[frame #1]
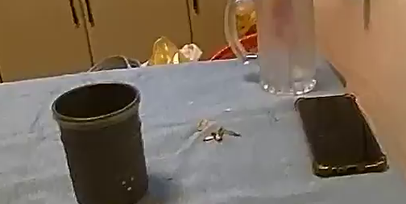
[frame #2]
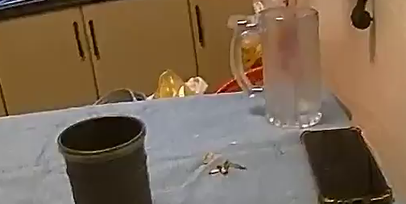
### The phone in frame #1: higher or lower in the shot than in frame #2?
higher

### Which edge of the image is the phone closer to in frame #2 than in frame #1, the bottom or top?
bottom

